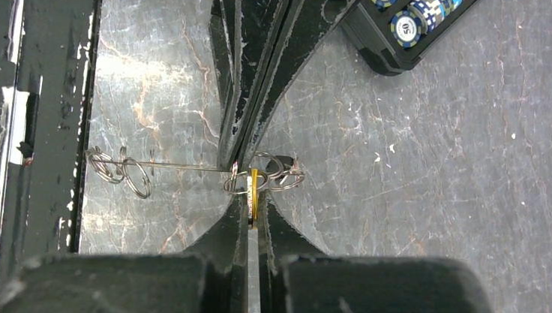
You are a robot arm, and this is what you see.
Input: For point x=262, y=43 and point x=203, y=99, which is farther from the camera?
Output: Of point x=262, y=43 and point x=203, y=99, the more remote from the camera is point x=203, y=99.
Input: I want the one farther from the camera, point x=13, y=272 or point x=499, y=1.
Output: For point x=13, y=272 versus point x=499, y=1, the deeper object is point x=499, y=1.
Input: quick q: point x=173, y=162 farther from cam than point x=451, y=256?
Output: No
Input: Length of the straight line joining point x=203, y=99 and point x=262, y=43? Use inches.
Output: The straight-line distance between point x=203, y=99 and point x=262, y=43 is 9.6 inches.
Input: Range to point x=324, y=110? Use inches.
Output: The camera is separated from point x=324, y=110 by 15.3 inches.
